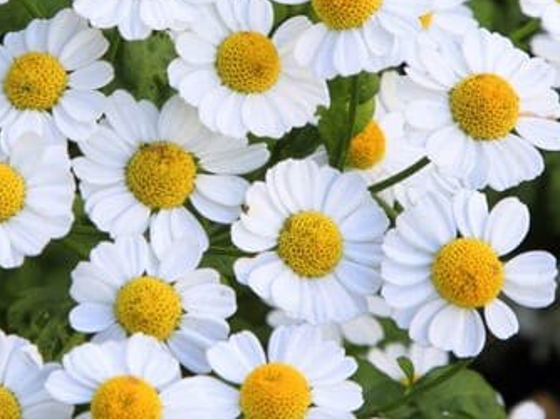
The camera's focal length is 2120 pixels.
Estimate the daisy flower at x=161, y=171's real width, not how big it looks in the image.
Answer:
2.3 cm
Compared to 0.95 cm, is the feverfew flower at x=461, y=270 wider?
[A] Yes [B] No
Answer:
[A]
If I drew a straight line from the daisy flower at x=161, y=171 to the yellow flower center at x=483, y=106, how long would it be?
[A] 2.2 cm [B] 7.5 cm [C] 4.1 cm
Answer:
[C]
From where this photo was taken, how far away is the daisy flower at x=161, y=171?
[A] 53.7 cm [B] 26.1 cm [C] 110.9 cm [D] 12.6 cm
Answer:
[B]
